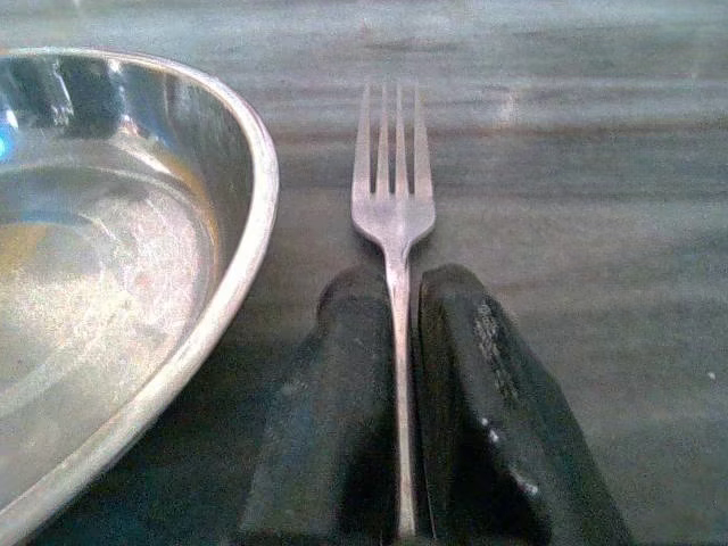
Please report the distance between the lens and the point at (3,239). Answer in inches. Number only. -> 5.3
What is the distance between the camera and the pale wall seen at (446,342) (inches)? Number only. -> Not in the image
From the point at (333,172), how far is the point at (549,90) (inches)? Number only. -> 3.8
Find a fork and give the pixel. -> (394,216)
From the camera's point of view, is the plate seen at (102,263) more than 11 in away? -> No
